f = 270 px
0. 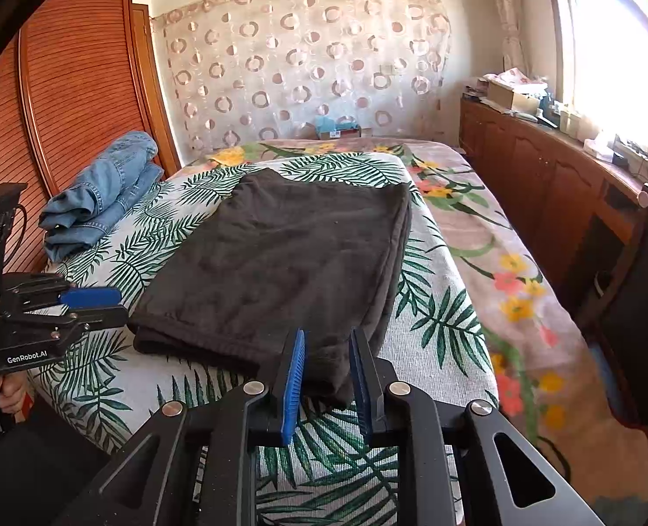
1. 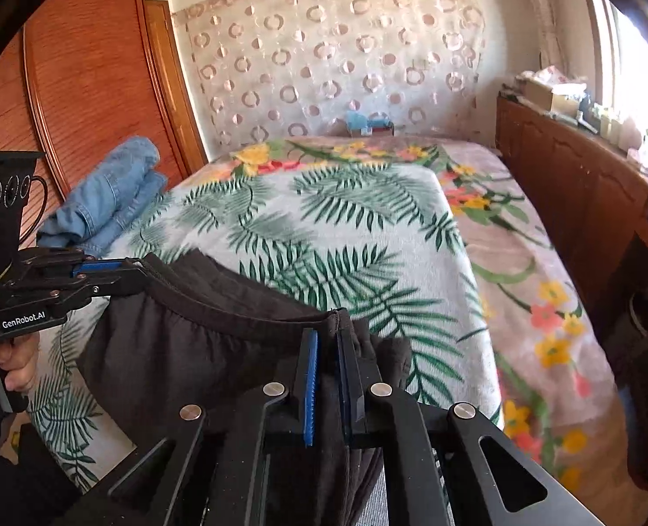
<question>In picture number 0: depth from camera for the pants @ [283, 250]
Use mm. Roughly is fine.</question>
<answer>248</answer>
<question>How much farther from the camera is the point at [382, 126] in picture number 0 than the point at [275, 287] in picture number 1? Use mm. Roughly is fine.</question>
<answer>1650</answer>
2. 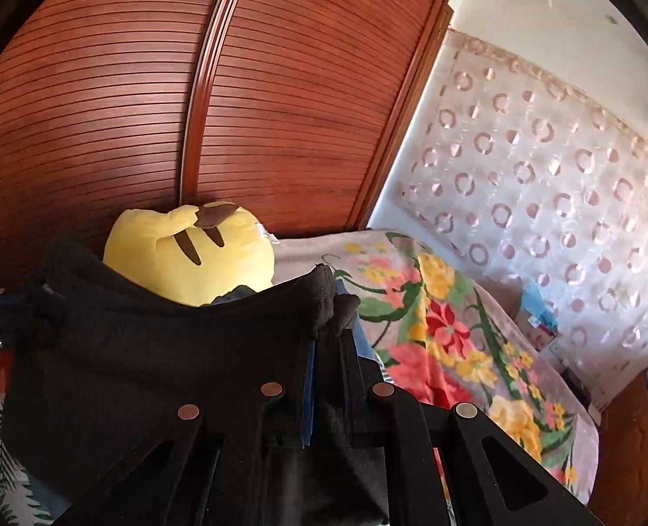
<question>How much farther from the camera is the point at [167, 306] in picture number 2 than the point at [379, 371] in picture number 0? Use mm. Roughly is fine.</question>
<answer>73</answer>
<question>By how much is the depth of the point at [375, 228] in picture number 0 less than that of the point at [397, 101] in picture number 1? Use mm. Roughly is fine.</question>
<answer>1385</answer>
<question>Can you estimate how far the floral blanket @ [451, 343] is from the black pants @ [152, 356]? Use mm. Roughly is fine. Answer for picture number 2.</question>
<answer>801</answer>
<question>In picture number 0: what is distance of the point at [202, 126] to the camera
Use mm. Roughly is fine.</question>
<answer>1935</answer>
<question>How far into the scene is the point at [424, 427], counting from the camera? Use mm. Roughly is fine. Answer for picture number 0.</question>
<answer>58</answer>
